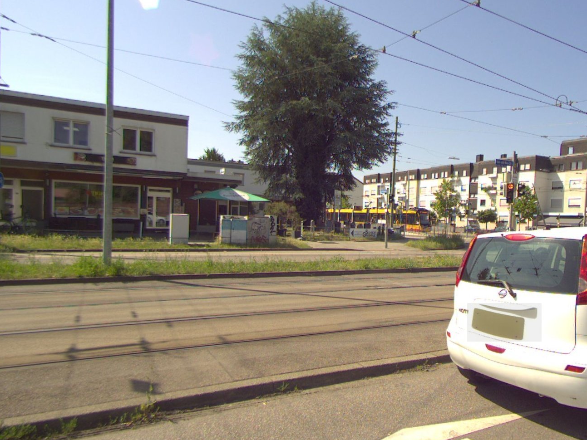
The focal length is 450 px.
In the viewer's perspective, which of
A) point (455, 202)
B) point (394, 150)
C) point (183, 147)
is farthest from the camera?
point (455, 202)

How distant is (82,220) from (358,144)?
19516 millimetres

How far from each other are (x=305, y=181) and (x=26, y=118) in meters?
20.2

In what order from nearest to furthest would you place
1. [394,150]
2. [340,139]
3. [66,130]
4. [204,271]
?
[204,271], [66,130], [340,139], [394,150]

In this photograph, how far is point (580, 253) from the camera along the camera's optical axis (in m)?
3.11

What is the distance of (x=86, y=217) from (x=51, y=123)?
5288mm

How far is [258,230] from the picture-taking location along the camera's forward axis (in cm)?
2343

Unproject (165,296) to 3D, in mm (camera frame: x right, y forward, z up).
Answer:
(-2244, 8209, -1307)

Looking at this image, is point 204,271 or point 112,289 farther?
point 204,271

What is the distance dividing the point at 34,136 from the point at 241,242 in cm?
1201

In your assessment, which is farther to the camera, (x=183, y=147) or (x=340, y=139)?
(x=340, y=139)

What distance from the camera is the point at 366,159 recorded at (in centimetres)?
4024

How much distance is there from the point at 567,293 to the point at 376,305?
4.69 metres

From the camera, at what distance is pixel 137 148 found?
26803mm

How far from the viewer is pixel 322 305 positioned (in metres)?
7.60

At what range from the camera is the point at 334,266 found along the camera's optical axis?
12190 mm

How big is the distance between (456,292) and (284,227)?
31.7 metres

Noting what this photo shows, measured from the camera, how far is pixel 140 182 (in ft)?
94.0

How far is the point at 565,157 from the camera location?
6571 centimetres

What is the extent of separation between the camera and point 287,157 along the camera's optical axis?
37.6 metres

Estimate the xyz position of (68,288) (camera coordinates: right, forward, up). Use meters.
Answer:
(-4.19, 8.89, -1.24)

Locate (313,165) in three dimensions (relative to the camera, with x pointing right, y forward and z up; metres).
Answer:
(1.79, 37.88, 4.37)

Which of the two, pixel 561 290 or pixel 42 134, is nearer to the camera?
pixel 561 290
